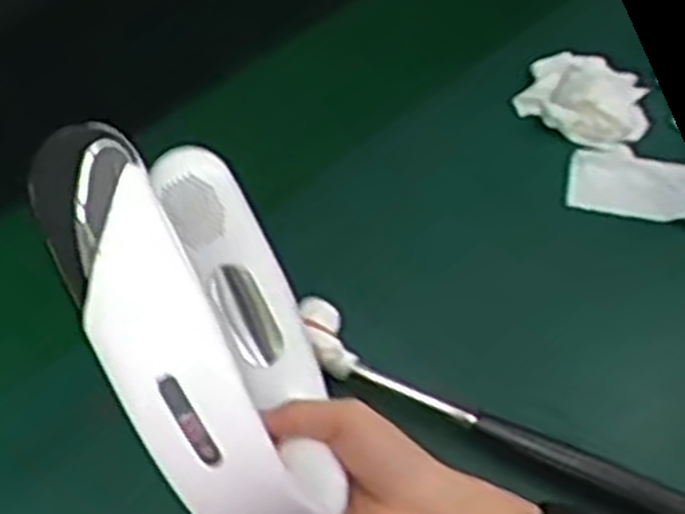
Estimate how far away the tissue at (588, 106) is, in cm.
73.7
